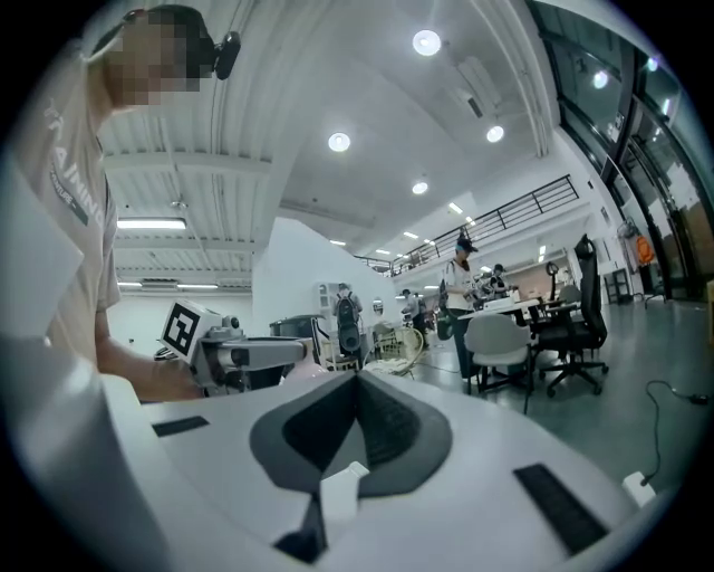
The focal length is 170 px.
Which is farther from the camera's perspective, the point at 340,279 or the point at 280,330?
the point at 340,279

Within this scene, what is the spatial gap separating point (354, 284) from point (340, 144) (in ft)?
11.850

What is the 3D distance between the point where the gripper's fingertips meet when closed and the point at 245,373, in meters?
0.168

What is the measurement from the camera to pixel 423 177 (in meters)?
5.074

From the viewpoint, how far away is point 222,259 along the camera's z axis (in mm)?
3256

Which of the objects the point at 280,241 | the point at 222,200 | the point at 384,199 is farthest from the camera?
the point at 384,199

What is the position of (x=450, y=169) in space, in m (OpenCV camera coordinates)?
(3.142, -4.046, 4.719)

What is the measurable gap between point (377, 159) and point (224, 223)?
4.462 metres

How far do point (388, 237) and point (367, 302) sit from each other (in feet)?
15.722

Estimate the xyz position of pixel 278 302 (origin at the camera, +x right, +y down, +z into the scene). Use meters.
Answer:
(-1.538, 0.299, 3.028)

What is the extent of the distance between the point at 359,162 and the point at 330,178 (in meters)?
1.059

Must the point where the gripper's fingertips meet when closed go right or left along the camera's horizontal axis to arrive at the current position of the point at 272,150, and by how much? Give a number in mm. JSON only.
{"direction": "left", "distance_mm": 875}

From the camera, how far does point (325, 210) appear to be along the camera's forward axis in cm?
631.3

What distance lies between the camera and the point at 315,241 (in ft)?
12.974

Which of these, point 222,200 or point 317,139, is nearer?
point 222,200

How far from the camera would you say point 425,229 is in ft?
24.611

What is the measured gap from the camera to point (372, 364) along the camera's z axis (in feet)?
4.357

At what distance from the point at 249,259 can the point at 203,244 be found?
1.192 meters

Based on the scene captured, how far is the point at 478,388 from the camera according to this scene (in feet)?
4.217

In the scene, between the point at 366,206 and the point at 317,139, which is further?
the point at 366,206

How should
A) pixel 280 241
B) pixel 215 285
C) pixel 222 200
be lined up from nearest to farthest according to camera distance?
1. pixel 222 200
2. pixel 280 241
3. pixel 215 285

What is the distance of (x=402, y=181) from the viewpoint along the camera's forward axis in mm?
5243

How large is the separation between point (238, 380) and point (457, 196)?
295.65 inches

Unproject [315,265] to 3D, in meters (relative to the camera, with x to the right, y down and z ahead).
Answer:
(-1.007, -0.486, 3.782)

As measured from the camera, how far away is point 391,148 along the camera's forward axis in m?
4.012

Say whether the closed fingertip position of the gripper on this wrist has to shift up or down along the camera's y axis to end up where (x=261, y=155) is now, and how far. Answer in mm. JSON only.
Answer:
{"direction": "up", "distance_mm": 1423}

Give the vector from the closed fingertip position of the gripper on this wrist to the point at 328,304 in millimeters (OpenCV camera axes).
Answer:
(-677, 349, 3622)
